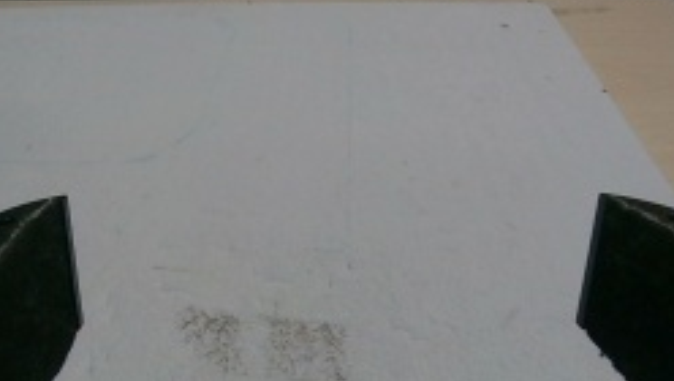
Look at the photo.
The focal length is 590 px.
Q: How much distance separates the camera from pixel (158, 208)? Measure in m.
A: Approx. 0.241 metres
Q: Quick one: pixel (360, 6) or pixel (213, 295), which is farther out from the camera?
A: Pixel (360, 6)
Q: Verify: pixel (305, 194) has smaller depth from the camera than pixel (50, 287).
A: Nope
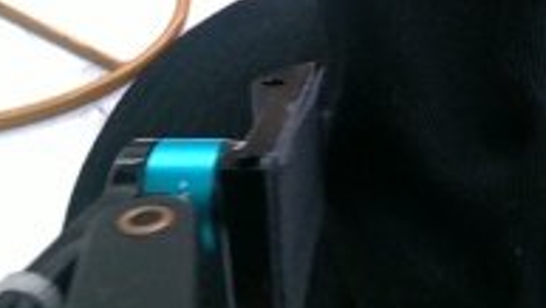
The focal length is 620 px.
Q: How much distance separates the camera from pixel (74, 46)? Measure in m.
A: Approx. 0.222 metres
Q: Quick one: pixel (114, 221) or pixel (380, 120), which is farther out from the camera?
A: Pixel (380, 120)
Q: Verify: pixel (253, 165) has smaller depth from the camera than pixel (442, 170).
A: Yep
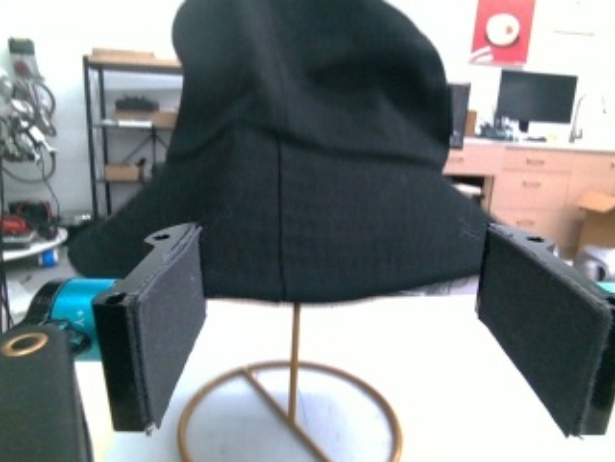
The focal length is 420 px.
Q: How much distance separates the camera from pixel (592, 199)? Measure in m.
A: Approx. 2.790 metres
Q: Quick one: pixel (220, 351) or pixel (562, 156), which is farther out from the camera?
A: Pixel (562, 156)
Q: Verify: pixel (95, 403) has smaller depth from the camera than pixel (460, 353).
A: Yep
